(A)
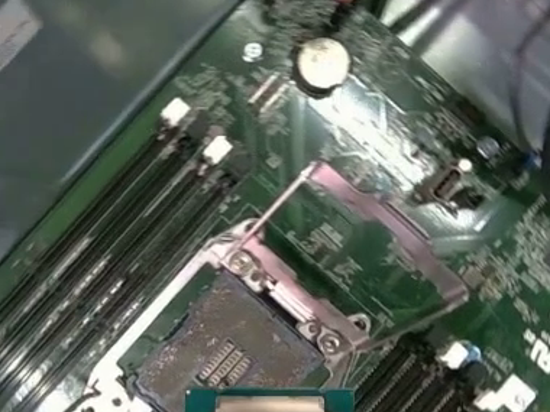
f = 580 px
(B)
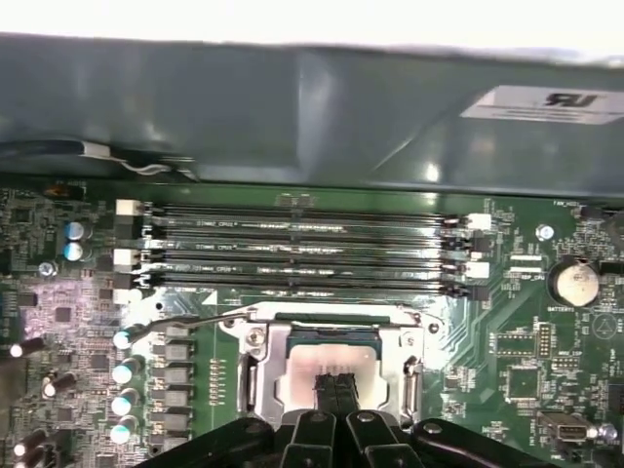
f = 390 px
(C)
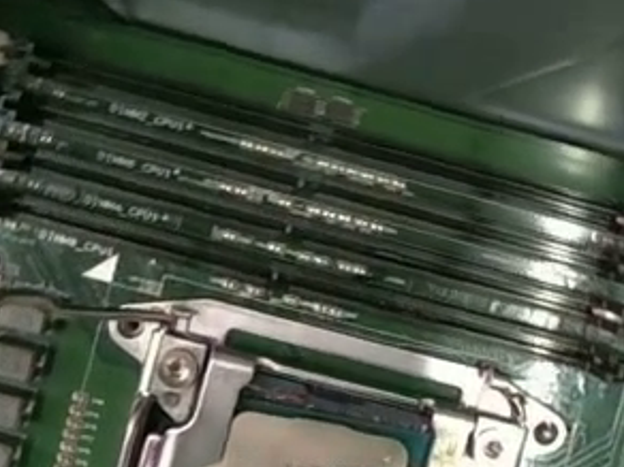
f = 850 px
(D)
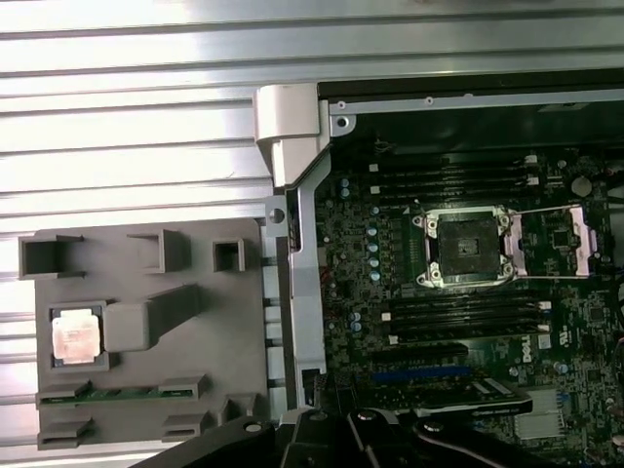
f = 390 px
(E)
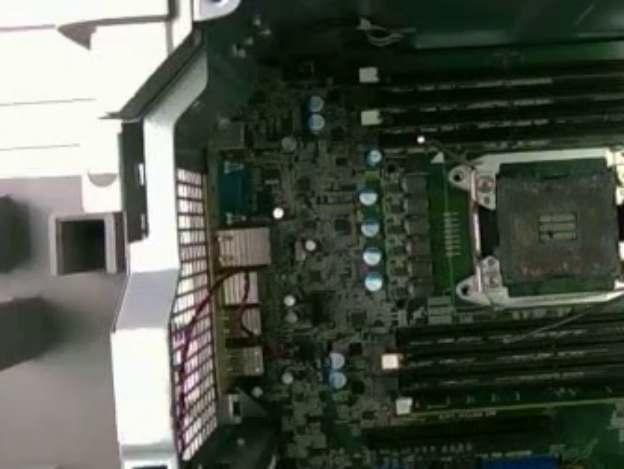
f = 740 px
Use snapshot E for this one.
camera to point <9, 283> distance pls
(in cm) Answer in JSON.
{"value_cm": 39.3}
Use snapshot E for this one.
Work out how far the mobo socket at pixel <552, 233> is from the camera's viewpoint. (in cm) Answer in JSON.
{"value_cm": 35.1}
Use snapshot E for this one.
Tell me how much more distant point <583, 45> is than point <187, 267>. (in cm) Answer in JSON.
{"value_cm": 5.0}
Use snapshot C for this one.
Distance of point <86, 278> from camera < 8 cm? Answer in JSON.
{"value": false}
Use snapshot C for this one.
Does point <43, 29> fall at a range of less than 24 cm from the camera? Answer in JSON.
{"value": true}
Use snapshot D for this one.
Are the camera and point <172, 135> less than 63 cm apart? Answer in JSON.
{"value": true}
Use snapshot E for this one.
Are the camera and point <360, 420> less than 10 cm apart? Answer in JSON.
{"value": false}
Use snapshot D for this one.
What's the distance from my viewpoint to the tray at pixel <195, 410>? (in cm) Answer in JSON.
{"value_cm": 36.8}
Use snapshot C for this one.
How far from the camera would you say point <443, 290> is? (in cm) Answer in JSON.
{"value_cm": 18.6}
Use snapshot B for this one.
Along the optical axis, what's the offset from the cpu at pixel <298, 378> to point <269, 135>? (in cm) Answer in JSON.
{"value_cm": -6.7}
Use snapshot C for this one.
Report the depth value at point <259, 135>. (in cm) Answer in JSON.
{"value_cm": 18.1}
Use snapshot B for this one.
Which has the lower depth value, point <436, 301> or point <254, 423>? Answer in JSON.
{"value": "point <254, 423>"}
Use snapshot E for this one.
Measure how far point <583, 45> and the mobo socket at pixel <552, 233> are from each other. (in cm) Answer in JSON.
{"value_cm": 9.5}
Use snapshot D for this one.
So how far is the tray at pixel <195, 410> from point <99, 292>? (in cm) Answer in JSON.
{"value_cm": 14.6}
